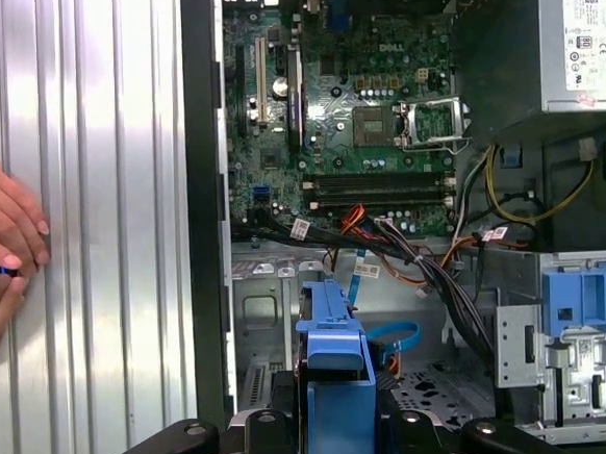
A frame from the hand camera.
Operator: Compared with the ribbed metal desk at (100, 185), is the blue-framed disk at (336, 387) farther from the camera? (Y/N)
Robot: N
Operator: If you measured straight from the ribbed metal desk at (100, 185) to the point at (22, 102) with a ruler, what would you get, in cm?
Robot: 12.0 centimetres
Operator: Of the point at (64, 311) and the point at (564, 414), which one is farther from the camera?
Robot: The point at (64, 311)
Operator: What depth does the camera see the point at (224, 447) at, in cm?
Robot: 10.7 centimetres
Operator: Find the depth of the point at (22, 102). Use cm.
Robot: 43.8 centimetres
